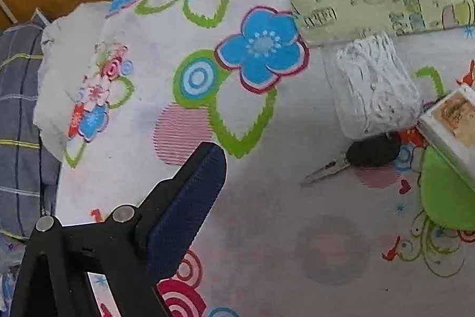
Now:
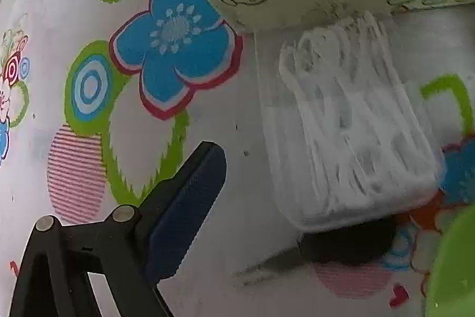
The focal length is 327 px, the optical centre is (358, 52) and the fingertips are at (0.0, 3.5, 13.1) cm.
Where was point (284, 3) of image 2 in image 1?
[339, 26]
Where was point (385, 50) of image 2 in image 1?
[393, 51]
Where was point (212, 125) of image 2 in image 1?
[294, 95]
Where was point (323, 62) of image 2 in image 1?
[361, 57]
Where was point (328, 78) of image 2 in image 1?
[364, 64]
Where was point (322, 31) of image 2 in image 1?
[359, 41]
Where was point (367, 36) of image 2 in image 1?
[383, 44]
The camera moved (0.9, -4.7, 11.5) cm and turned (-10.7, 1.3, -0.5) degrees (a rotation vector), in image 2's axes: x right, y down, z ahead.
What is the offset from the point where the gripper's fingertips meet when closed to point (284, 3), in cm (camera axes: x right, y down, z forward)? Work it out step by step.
Match in image 1: (339, 26)
Lens distortion: small
With the camera's turn undone = (339, 26) rotated by (10.7, -1.3, 0.5) degrees = (331, -37)
Disparity in x = 331 − 284 = 47 px
Pixels from centre = 331 − 358 = -27 px
Depth = (focal length × move right − pixels from centre × move ahead) / disparity = (327 × 0.9 − (-27) × 11.5) / 47 = (294.3 − (-310.5)) / 47 = 604.8 / 47 = 12.9 cm
Right of the camera = (x − centre x) × depth / focal length = (284 − 358) × 12.9 / 327 = -2.9 cm
Down from the camera = (y − centre y) × depth / focal length = (3 − 52) × 12.9 / 327 = -1.9 cm
Offset = (right, down, depth) − fingertips = (-2.9, -1.9, 12.9) − (0.0, 3.5, 13.1) = (-2.9, -5.4, -0.2) cm
If I closed now, would that point be between the fingertips? no
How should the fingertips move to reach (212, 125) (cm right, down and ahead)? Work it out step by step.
Match in image 1: (294, 95)
Lens distortion: large, but it has little effect on this depth
With the camera's turn undone = (294, 95) rotated by (10.7, -1.3, 0.5) degrees = (287, 33)
Disparity in y = 33 − 125 = -92 px
Pixels from centre = 33 − 52 = -19 px
Depth = (focal length × move down − pixels from centre × move ahead) / disparity = (327 × (-4.7) − (-19) × 11.5) / (-92) = (-1536.9 − (-218.5)) / (-92) = -1318.4 / (-92) = 14.3 cm
Right of the camera ≈ -7.0 cm
Down from the camera ≈ 3.5 cm
Offset = (right, down, depth) − fingertips = (-7.0, 3.5, 14.3) − (0.0, 3.5, 13.1) = (-7.0, 0.0, 1.2) cm
If I closed now, would that point be between the fingertips? no
